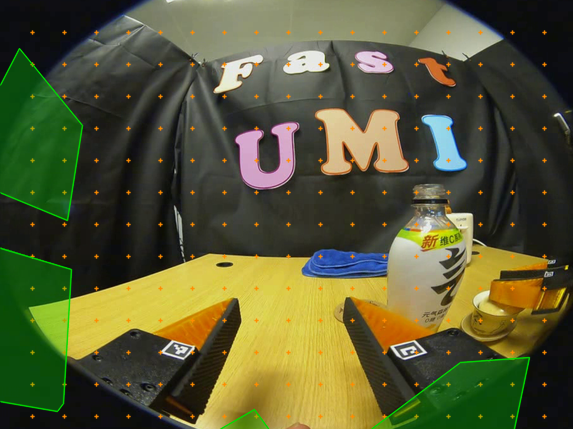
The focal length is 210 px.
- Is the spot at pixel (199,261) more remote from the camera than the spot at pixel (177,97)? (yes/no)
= No.
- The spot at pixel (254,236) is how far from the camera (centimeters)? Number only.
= 78.3
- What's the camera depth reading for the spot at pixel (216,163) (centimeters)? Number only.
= 78.6
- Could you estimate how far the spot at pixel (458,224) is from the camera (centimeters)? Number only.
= 37.8
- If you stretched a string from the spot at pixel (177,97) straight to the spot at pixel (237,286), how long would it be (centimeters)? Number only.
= 99.7
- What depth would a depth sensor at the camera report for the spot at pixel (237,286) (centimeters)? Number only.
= 41.9
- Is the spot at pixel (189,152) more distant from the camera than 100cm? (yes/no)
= No.
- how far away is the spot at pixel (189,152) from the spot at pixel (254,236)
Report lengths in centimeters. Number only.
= 49.3
